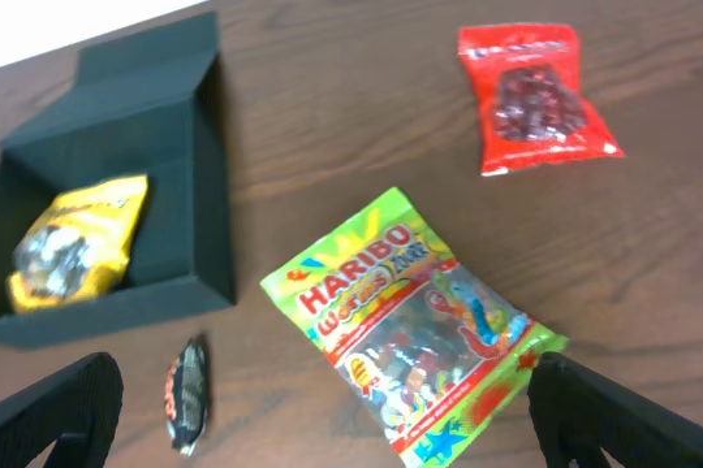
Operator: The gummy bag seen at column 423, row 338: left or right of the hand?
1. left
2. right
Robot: 2
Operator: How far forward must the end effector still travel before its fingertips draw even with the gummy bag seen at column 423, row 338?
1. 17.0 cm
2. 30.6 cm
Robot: 1
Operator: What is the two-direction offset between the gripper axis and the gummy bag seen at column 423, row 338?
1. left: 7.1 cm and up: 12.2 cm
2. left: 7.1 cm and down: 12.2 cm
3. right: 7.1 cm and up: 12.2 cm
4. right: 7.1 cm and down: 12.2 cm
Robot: 4
